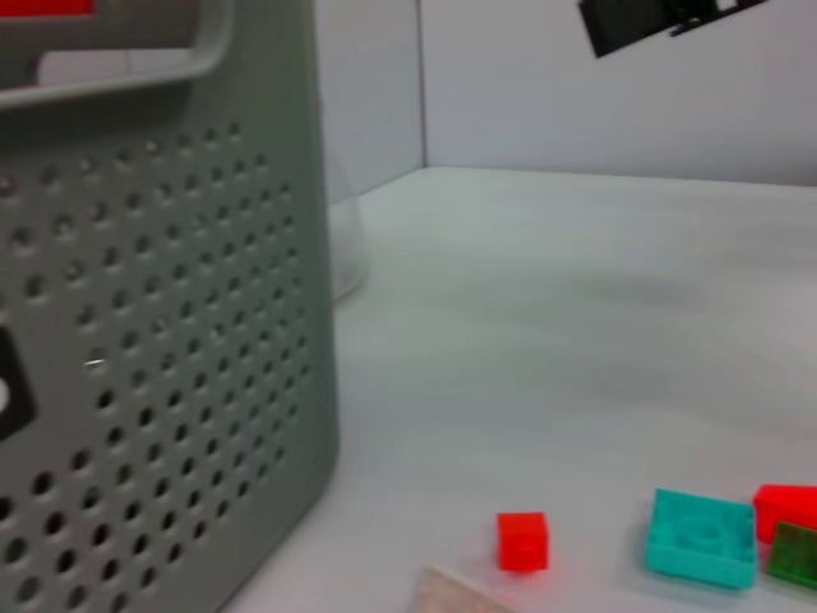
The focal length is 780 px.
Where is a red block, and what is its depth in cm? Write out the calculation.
Location: (524, 530)
Edges: (497, 543), (547, 541)
Apparent size = sqrt((547 - 497)^2 + (543 - 541)^2) = 50 px
Physical size: about 1.6 cm
Distance = focal length * physical size / apparent size = 780 * 1.6 / 50 = 25.0 cm
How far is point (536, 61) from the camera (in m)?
0.76
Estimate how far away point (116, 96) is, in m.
0.17
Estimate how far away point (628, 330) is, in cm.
42.2
